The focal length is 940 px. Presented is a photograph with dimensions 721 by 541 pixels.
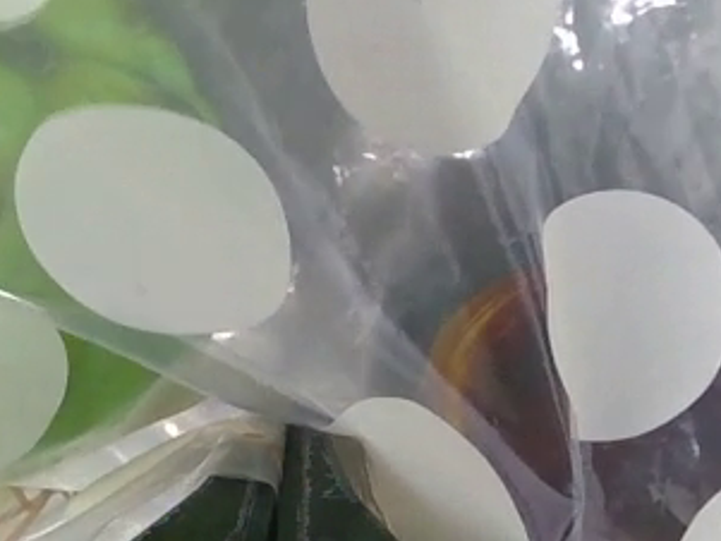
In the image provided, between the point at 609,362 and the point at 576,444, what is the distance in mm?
16

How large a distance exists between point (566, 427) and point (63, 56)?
0.10m

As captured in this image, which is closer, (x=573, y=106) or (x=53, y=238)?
(x=53, y=238)

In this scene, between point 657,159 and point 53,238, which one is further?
point 657,159

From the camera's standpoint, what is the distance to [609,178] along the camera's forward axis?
0.16m

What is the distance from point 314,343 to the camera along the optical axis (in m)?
0.15

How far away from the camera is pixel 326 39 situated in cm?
14.5

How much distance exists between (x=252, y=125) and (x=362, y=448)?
52 mm

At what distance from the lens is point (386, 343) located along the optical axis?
0.15 metres

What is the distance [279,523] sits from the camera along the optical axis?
0.10m

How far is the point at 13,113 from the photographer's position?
127mm

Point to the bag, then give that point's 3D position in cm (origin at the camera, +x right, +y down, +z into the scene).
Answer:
(621, 61), at (4.3, -3.4, 15.9)

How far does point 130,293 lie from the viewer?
13.6cm

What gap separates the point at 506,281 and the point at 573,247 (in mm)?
12

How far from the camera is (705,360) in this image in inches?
6.28

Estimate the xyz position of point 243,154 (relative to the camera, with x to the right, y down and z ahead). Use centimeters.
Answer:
(-1.7, -1.7, 13.8)

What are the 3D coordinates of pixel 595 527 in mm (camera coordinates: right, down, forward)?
(41, 45, 164)
